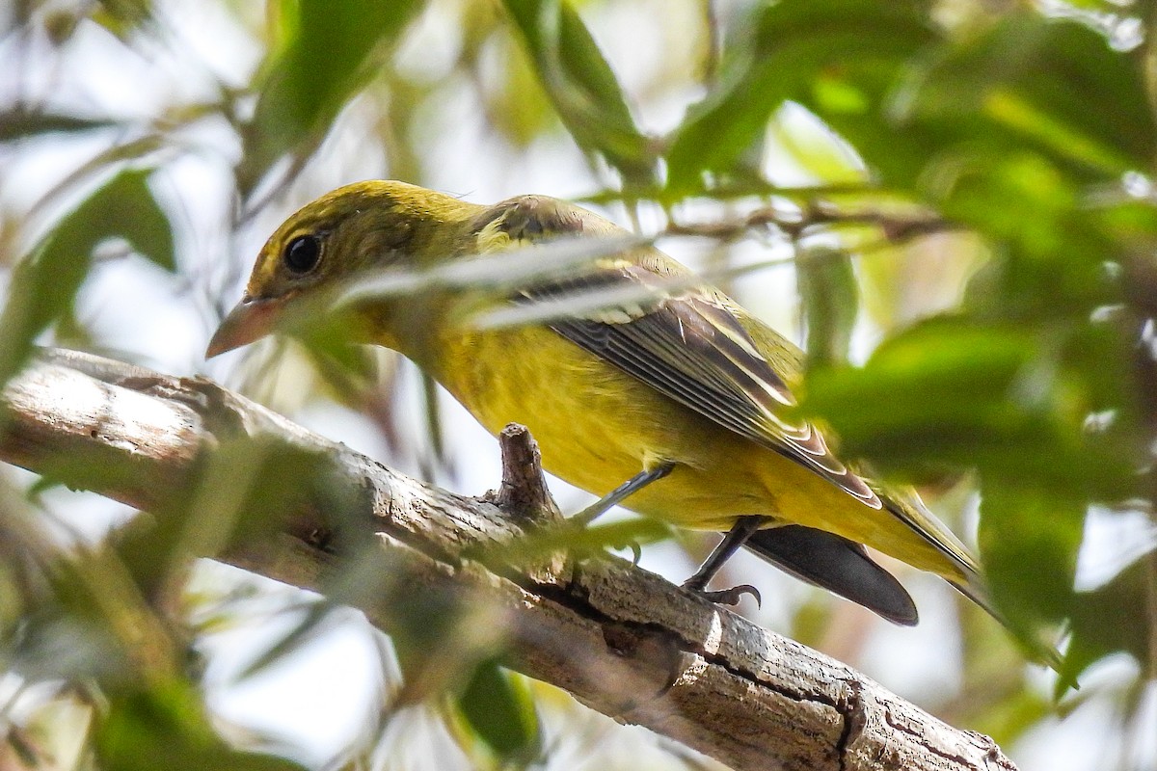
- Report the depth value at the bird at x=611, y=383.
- 375 mm.
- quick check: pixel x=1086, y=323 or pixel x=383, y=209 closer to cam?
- Pixel x=1086, y=323.
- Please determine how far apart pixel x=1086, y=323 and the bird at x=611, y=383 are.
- 167 mm.
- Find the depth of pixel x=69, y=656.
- 206 mm.
